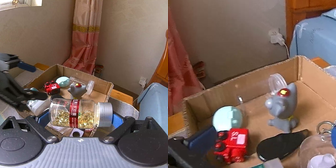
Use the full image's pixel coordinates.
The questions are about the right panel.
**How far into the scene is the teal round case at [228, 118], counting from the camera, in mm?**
It's 295mm away.

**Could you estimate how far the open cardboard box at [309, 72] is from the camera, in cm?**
The depth is 34.6cm.

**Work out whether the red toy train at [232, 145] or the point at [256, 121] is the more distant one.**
The more distant is the point at [256, 121].

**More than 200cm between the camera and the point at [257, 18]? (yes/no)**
No

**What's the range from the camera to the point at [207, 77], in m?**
Around 1.074m.

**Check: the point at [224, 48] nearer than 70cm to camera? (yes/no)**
No

